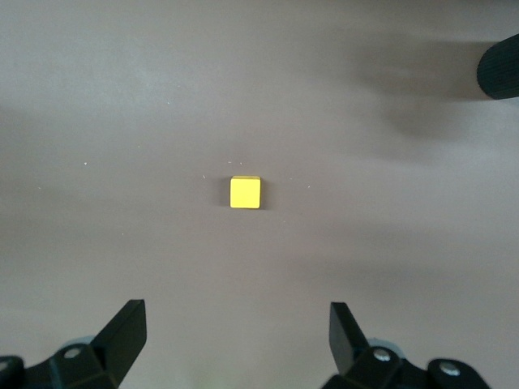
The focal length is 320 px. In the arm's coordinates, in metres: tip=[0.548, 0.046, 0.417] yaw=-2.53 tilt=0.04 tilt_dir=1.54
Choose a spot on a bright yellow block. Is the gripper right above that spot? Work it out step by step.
Bright yellow block: pixel (246, 186)
Where the gripper would land: (257, 198)
Error right in the picture: about -0.019 m
Error up in the picture: about 0.021 m
Picture right, in the arm's axes = (cos(yaw), sin(yaw)) = (cos(-2.53), sin(-2.53)) = (-0.819, -0.574)
Picture up, in the arm's axes = (-sin(yaw), cos(yaw)) = (0.574, -0.819)
Move = error right * picture right + error up * picture up = -0.019 * (-0.819, -0.574) + 0.021 * (0.574, -0.819) = (0.028, -0.006) m
New position = tip + move = (0.548, 0.046) + (0.028, -0.006) = (0.576, 0.040) m
Length of the move = sqrt(0.028^2 + (-0.006)^2) = 0.029 m
Lined up (within 0.02 m)? 0.029 >= 0.02, so no
